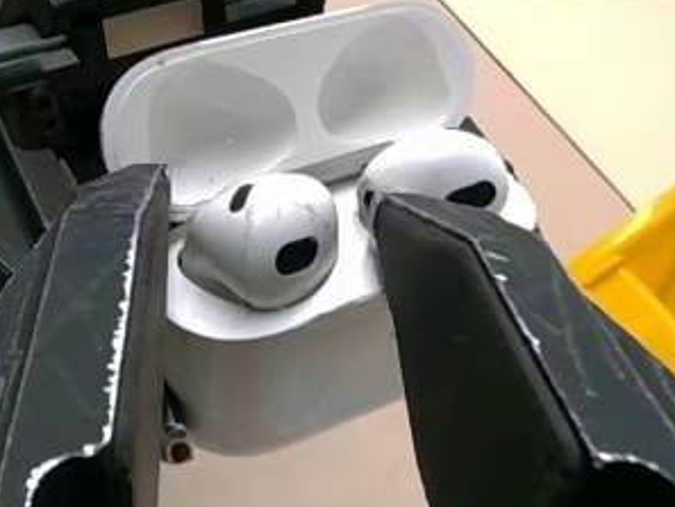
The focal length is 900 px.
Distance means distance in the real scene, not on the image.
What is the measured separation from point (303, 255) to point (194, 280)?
1.3cm

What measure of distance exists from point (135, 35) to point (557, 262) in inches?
3.59

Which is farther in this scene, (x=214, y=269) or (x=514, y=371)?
(x=214, y=269)

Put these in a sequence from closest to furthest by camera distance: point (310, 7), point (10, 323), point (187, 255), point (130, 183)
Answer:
point (10, 323)
point (130, 183)
point (187, 255)
point (310, 7)

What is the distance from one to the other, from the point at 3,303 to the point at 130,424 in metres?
0.016

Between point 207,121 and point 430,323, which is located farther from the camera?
point 207,121

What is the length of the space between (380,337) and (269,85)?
3.5 centimetres

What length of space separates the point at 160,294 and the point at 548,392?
1.36 inches

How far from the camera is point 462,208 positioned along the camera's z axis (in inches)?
3.56

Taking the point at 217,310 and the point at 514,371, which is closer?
the point at 514,371

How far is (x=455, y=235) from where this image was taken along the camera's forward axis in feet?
0.269

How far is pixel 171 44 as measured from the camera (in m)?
0.148

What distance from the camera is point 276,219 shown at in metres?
0.102

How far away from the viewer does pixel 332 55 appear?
0.375 feet

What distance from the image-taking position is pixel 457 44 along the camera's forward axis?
0.120 m

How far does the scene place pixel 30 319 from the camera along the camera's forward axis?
6.6cm

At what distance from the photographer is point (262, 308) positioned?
105 millimetres

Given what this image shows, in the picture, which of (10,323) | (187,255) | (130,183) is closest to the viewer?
(10,323)

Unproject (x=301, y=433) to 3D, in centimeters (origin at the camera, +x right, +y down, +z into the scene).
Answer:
(-0.5, 2.3, 11.9)

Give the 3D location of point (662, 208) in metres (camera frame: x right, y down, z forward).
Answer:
(0.127, -0.019, 0.375)

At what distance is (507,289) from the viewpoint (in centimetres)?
7.4

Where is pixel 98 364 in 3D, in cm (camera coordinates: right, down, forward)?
(-1.7, 0.8, 6.2)

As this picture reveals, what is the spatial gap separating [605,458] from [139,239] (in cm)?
3.9
